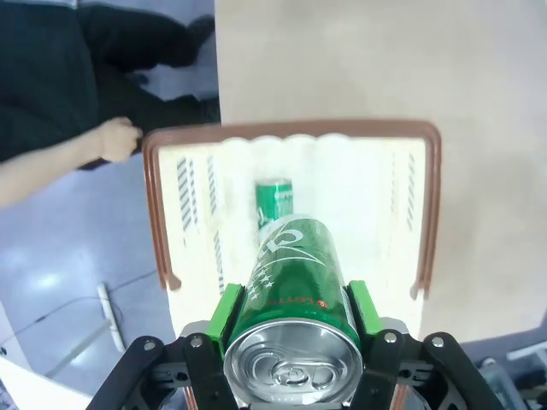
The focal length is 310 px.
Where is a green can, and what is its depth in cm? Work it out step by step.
Position in the image: (274, 192)
Endpoints: (256, 203), (292, 203)
Size in pixels = 292 - 256 = 36 px
Actual size ≈ 4.8 cm
Distance = focal length * actual size / size in pixels = 310 * 4.8 / 36 = 41.3 cm
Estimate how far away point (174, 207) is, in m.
0.300
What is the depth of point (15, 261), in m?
1.748
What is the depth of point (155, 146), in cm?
25.6
